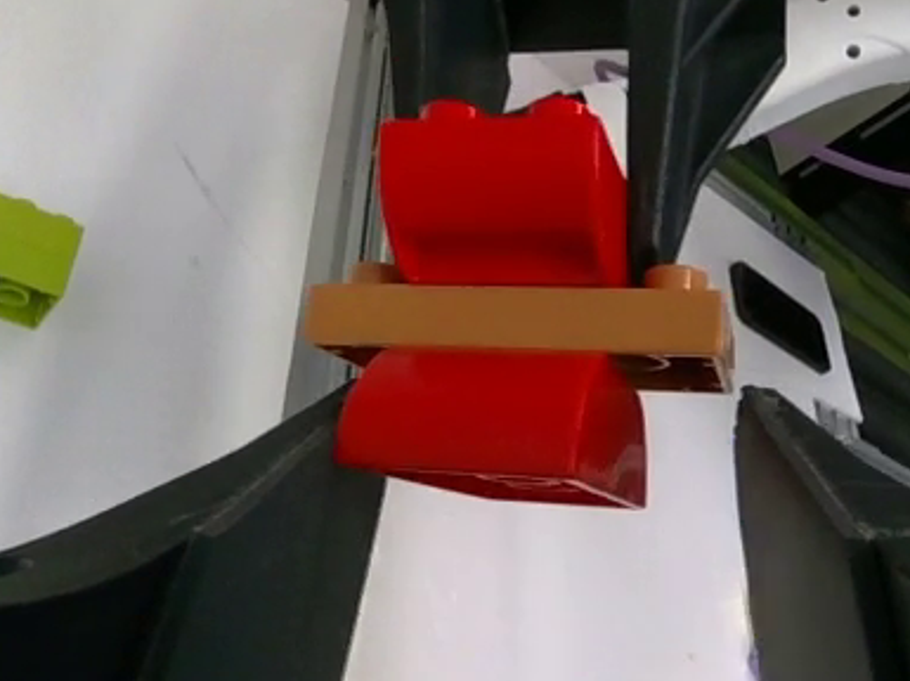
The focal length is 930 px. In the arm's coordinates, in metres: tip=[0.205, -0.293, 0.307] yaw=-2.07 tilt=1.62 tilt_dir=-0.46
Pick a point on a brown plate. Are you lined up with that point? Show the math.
Brown plate: at (518, 318)
Going straight down, the gripper lands at: (550, 405)
Offset right in the picture: about -0.017 m
Offset up in the picture: about 0.000 m
Picture right, in the arm's axes = (cos(yaw), sin(yaw)) = (cos(-2.07), sin(-2.07)) = (-0.479, -0.878)
Picture up, in the arm's axes = (-sin(yaw), cos(yaw)) = (0.878, -0.479)
Move = offset right * picture right + offset up * picture up = -0.017 * (-0.479, -0.878) + 0.000 * (0.878, -0.479) = (0.008, 0.015) m
Target = tip + move = (0.205, -0.293) + (0.008, 0.015) = (0.213, -0.278) m
Length of the move = sqrt(0.008^2 + 0.015^2) = 0.017 m
Lined up (within 0.02 m)? 0.017 < 0.02, so yes
